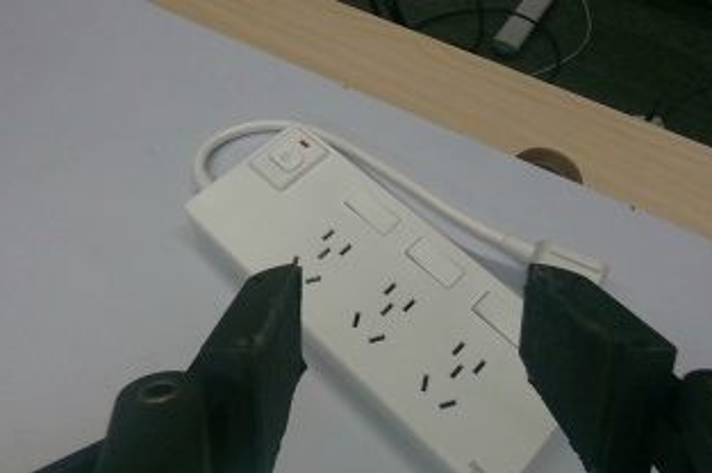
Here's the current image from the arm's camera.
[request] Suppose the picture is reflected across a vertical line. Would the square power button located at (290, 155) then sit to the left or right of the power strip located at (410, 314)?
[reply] right
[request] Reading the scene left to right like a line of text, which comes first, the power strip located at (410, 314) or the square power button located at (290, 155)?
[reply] the square power button
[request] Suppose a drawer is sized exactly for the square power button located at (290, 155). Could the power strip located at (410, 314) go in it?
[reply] no
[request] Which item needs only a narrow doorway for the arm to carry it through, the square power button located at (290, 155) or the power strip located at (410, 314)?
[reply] the square power button
